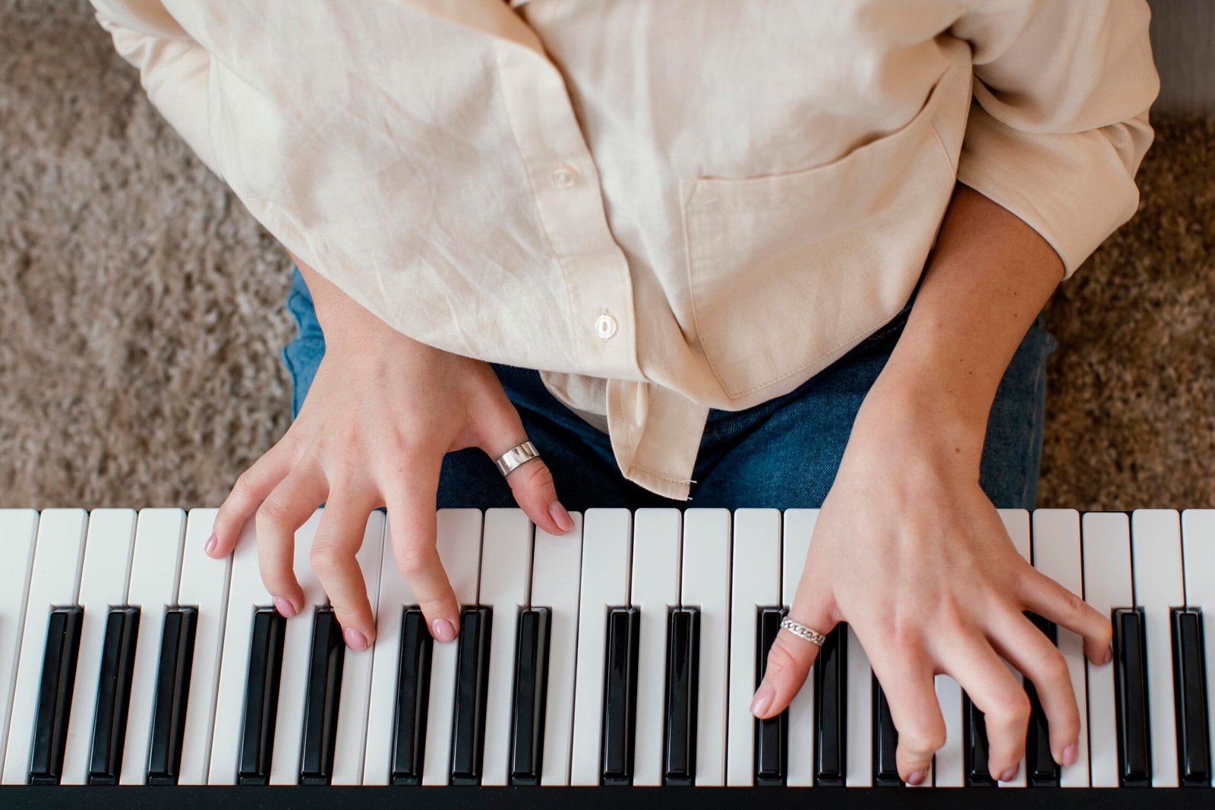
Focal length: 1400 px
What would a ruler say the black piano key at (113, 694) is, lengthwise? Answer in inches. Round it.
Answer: Roughly 3 in.
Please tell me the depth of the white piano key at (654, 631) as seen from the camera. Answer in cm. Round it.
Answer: It's about 66 cm away.
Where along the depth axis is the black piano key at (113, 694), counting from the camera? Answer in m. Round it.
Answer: About 0.67 m.
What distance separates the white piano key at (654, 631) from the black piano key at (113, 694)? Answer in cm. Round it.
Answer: They're about 26 cm apart.
